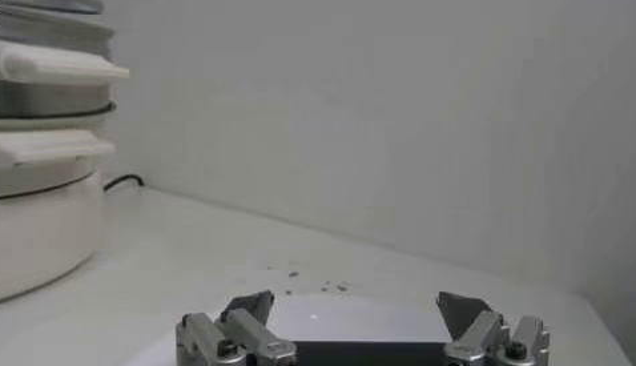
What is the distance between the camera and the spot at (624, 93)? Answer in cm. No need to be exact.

around 48cm

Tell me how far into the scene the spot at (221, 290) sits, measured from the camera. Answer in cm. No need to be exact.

around 42cm

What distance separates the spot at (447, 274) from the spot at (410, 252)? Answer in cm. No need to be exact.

around 7cm

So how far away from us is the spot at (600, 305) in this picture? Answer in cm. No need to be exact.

around 53cm

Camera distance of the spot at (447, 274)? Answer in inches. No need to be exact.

around 21in

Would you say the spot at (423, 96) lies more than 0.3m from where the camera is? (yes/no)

yes

